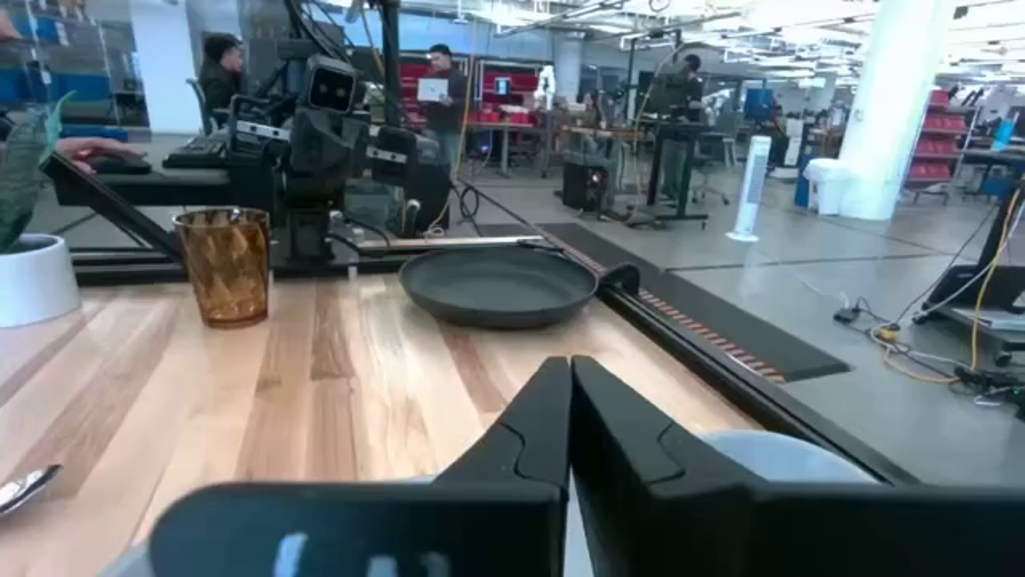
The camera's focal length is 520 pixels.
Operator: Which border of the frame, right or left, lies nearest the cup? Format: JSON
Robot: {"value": "left"}
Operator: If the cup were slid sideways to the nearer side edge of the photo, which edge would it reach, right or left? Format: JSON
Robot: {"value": "left"}
